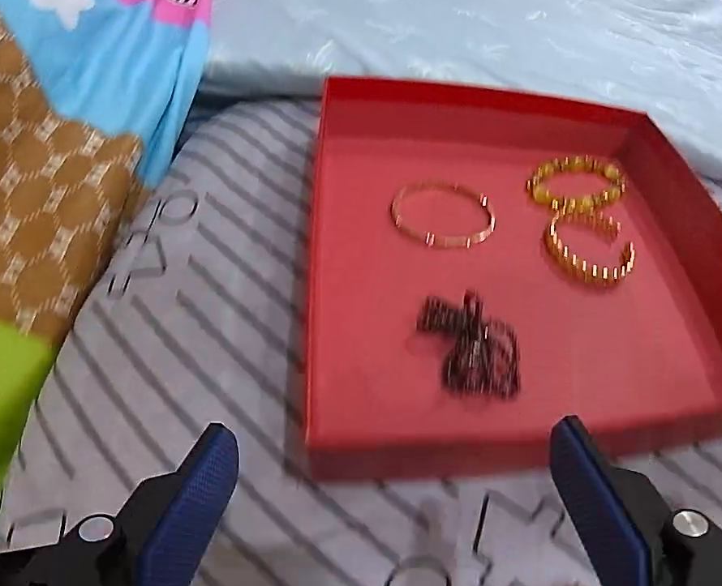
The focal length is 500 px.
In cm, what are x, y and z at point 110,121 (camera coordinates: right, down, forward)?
(-16.7, -11.2, 28.8)

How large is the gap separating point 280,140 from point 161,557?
0.298m

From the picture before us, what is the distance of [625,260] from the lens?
0.271 metres

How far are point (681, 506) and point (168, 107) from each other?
392mm

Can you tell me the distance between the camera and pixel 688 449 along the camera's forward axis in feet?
0.645

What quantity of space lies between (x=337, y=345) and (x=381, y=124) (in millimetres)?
169

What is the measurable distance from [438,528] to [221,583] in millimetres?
86

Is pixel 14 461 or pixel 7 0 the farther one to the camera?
pixel 7 0

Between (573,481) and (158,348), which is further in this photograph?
(158,348)

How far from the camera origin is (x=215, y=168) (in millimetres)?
302

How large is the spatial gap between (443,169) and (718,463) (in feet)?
0.792

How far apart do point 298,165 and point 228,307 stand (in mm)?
118

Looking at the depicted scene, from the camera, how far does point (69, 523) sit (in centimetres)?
16.2

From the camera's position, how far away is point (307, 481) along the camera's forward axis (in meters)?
0.187

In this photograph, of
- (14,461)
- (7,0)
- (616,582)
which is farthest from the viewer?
(7,0)

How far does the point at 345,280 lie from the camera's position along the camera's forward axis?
0.825 ft

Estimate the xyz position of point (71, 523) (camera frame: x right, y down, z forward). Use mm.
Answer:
(-119, 93, 163)

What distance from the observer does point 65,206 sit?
0.825 ft

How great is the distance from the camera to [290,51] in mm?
339

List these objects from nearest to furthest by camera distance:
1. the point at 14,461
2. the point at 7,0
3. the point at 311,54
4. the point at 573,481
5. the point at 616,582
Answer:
the point at 616,582 → the point at 573,481 → the point at 14,461 → the point at 7,0 → the point at 311,54

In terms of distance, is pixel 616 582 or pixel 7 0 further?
pixel 7 0

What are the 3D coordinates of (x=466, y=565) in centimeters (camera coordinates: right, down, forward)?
(3.9, 10.4, 16.8)

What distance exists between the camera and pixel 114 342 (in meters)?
0.218
